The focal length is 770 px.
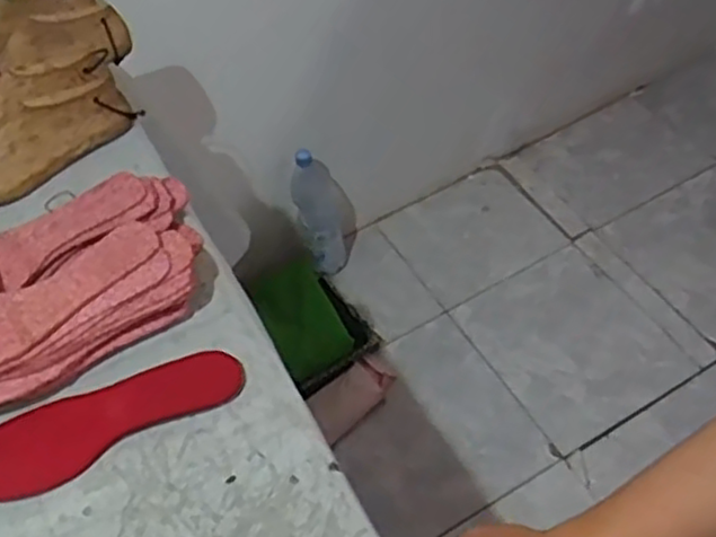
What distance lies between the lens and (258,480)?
67.4 centimetres

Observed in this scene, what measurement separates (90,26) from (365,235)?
876 millimetres

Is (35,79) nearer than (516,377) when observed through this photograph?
Yes

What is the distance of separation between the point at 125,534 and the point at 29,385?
17.5 centimetres

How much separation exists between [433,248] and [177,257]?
1.096 meters

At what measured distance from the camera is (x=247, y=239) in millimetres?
1523

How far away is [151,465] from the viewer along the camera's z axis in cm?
69.5

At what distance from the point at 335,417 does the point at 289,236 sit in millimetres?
401

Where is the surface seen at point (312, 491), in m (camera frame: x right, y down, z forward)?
(-0.038, 0.190, 0.658)

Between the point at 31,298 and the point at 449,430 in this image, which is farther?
the point at 449,430

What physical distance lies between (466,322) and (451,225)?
0.274m

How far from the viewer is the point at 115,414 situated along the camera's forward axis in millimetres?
715

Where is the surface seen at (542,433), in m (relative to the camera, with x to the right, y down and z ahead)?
(0.357, 0.319, 1.472)

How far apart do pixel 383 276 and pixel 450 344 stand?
0.237 metres

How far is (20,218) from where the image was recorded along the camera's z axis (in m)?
0.916

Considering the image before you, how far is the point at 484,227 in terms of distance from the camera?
181.3 cm

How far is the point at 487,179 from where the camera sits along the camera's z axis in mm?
1874

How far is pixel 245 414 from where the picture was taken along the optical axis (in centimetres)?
71.4

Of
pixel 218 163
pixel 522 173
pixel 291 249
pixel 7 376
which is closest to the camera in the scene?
pixel 7 376

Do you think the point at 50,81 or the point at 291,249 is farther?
the point at 291,249

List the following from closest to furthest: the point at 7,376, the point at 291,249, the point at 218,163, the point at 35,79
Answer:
1. the point at 7,376
2. the point at 35,79
3. the point at 218,163
4. the point at 291,249

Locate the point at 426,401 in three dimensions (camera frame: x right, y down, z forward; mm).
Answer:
(140, 269, 1560)

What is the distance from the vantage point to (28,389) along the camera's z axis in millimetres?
732
